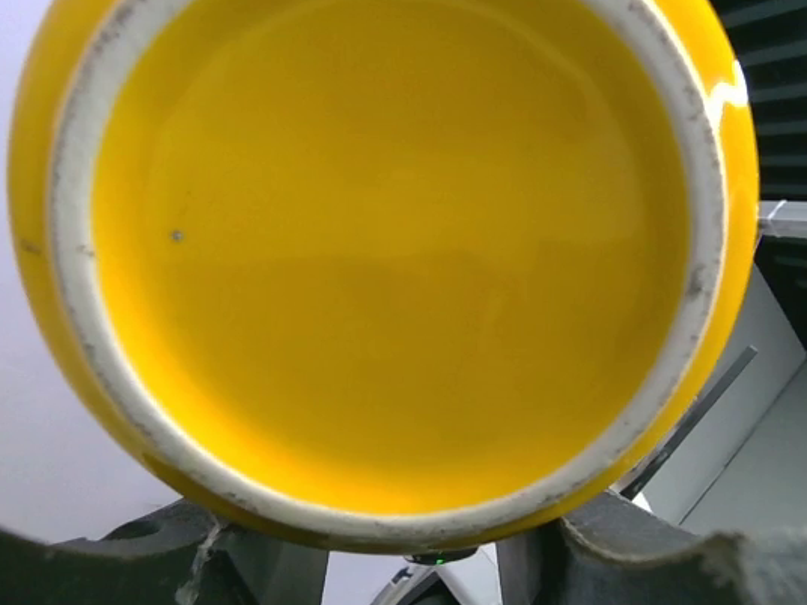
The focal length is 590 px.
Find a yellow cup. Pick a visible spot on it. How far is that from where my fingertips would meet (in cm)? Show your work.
Where the fingertips would meet: pixel (414, 415), depth ≈ 14.8 cm
Yellow cup: pixel (384, 228), depth ≈ 6.7 cm
Ahead = object depth - fingertip depth = 6.7 - 14.8 = -8.1 cm
Right of the fingertips ≈ 0.1 cm
Down from the fingertips ≈ -3.5 cm
Straight-line distance = √(ahead² + right² + down²) = √((-8.1)² + 0.1² + (-3.5)²) = 8.8 cm
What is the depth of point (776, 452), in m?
3.08
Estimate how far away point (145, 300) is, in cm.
6.7
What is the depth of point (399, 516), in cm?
7.2
